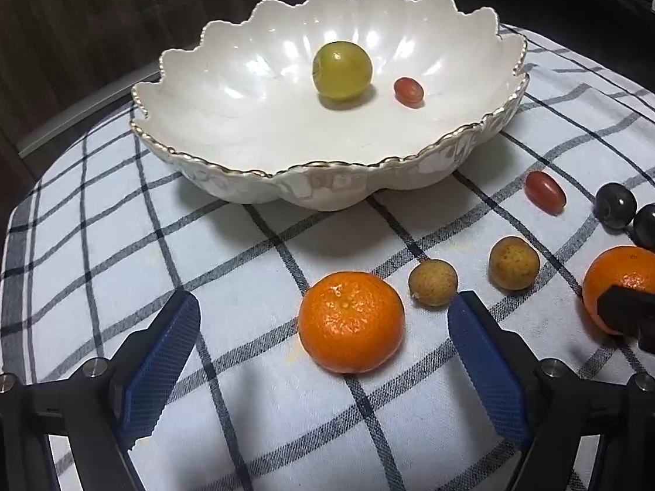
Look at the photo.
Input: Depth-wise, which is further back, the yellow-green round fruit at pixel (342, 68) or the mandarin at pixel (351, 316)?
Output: The yellow-green round fruit is deeper.
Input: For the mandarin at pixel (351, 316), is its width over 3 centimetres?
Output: Yes
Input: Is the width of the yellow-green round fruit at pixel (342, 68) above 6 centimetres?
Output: No
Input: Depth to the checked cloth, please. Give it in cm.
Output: 12.1 centimetres or so.
